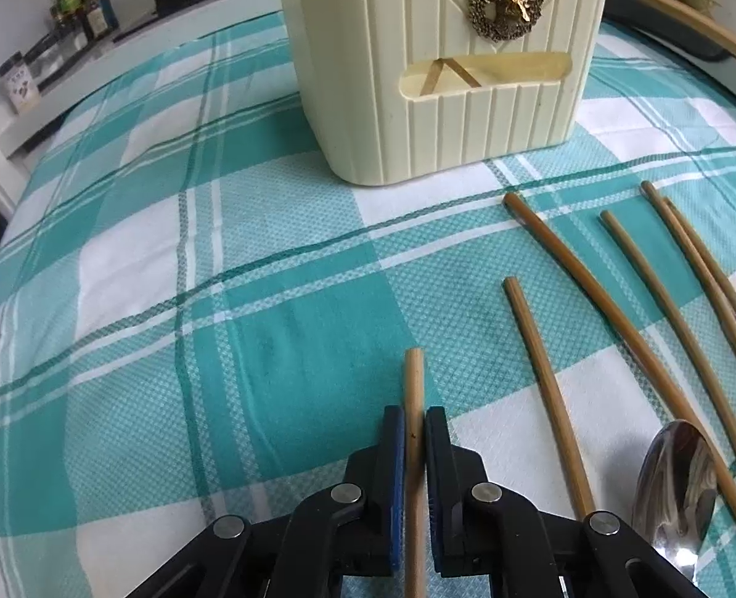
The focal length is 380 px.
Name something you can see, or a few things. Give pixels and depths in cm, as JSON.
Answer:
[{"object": "chopstick", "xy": [414, 506], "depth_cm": 10.7}, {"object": "checked cloth", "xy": [167, 284], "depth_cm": 17.5}]

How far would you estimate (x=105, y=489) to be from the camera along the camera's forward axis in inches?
4.74

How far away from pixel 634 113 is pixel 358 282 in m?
0.27

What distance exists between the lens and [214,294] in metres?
0.17

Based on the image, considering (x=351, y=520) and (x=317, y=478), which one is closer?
(x=351, y=520)

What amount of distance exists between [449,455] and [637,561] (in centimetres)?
5.1

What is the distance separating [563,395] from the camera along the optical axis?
0.12m

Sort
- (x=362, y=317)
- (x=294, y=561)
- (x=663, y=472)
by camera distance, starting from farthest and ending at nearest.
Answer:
(x=362, y=317) → (x=663, y=472) → (x=294, y=561)

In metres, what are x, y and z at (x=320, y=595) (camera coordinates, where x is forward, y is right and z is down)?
(0.046, -0.009, 0.046)

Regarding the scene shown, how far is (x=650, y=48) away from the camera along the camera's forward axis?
1.102ft

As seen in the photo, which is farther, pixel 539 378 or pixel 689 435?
pixel 539 378

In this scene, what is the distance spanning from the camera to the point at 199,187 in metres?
0.21

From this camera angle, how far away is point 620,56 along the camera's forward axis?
0.978 ft

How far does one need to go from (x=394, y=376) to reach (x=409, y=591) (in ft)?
0.25

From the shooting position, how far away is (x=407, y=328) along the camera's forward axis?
0.15 meters

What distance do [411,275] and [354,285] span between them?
0.95 inches

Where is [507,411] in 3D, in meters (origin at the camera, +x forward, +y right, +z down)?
(0.123, 0.048, 0.039)

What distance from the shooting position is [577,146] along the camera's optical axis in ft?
0.66
